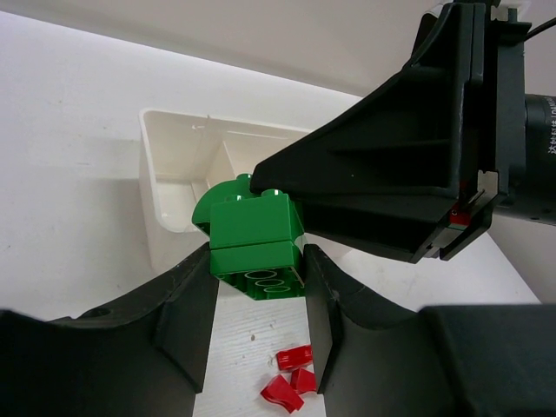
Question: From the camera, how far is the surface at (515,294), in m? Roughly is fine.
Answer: 0.58 meters

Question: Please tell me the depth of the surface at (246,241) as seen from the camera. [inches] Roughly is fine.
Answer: 5 inches

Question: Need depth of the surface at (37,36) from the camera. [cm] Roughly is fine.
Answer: 45 centimeters

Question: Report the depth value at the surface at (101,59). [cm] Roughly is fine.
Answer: 47 centimeters

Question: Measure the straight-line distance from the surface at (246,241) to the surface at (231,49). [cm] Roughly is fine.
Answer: 60 centimeters

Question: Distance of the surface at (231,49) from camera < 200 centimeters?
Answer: yes

